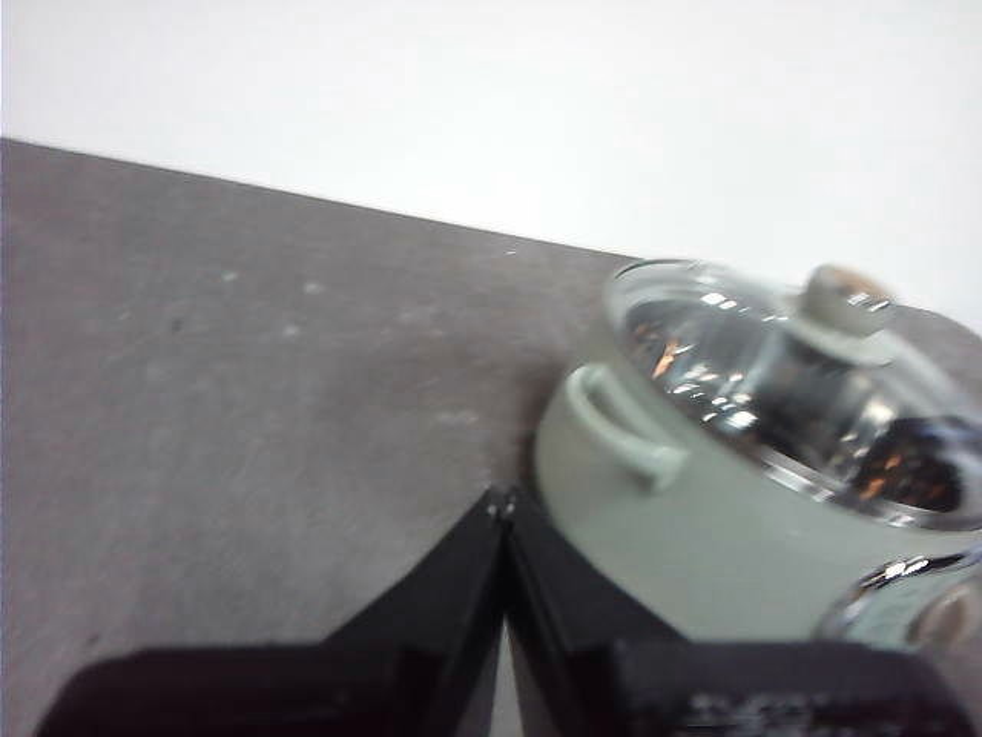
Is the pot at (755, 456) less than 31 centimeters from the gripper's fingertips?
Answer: yes
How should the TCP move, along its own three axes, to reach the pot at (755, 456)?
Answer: right 11.2 centimeters; down 7.2 centimeters; forward 16.0 centimeters
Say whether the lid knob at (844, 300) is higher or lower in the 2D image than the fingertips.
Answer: higher
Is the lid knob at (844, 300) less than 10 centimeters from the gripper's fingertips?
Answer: no
